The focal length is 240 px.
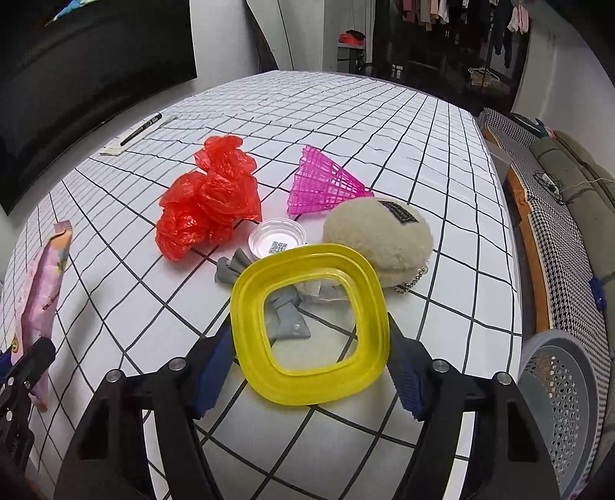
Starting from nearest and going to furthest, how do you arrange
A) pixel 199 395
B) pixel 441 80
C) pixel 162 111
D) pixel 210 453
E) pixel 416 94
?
pixel 199 395, pixel 210 453, pixel 162 111, pixel 416 94, pixel 441 80

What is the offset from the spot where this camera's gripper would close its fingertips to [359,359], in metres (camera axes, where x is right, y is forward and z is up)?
(0.024, -0.023, -0.010)

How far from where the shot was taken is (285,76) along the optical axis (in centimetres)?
64.3

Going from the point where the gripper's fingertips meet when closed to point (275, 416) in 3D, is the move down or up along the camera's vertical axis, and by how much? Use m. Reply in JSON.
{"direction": "down", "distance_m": 0.044}

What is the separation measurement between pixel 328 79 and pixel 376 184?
64.8 centimetres

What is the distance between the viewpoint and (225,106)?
406mm

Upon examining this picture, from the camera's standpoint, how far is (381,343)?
10.0 cm

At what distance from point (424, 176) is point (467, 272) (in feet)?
0.43

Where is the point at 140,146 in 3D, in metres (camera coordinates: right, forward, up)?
(-0.314, 0.317, 0.217)

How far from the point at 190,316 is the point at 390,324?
119mm

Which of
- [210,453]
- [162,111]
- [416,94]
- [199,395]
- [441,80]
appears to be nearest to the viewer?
[199,395]

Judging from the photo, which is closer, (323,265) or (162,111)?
(323,265)

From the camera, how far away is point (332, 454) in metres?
0.09

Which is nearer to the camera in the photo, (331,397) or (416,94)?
(331,397)

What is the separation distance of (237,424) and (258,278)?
0.08 m

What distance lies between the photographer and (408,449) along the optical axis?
0.292ft

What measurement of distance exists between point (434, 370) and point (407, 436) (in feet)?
0.21

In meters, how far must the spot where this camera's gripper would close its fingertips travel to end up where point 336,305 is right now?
0.02

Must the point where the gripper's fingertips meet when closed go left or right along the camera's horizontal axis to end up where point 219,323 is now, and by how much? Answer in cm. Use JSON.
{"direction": "left", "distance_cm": 5.6}

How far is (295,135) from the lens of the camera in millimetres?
288

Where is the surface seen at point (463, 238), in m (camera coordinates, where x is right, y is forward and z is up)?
(0.139, 0.180, 0.022)

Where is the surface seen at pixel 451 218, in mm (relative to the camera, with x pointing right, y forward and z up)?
(138, 195, 43)

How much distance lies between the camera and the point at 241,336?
0.11m

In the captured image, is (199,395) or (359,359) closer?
(199,395)

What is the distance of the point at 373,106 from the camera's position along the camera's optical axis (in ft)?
1.33

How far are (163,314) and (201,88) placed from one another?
1813 mm

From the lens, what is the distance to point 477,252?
0.558ft
